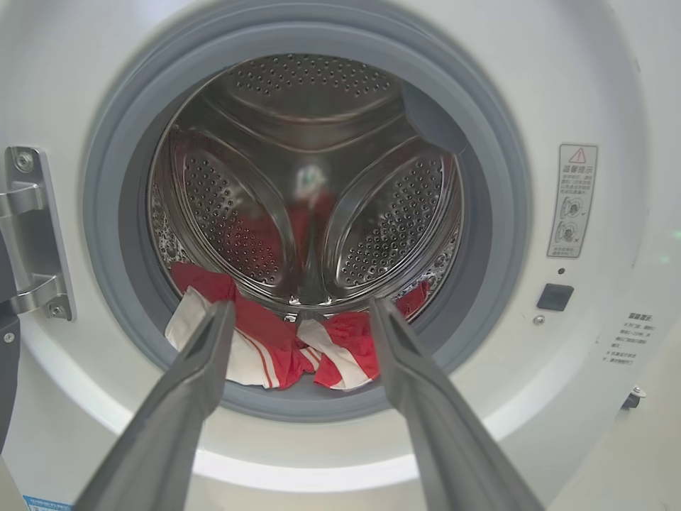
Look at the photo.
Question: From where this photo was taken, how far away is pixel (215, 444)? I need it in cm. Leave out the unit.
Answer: 32.7

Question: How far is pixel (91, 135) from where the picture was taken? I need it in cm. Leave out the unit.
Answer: 21.1

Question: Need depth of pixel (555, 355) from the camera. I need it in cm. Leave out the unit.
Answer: 29.4

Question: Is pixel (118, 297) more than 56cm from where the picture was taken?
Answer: No

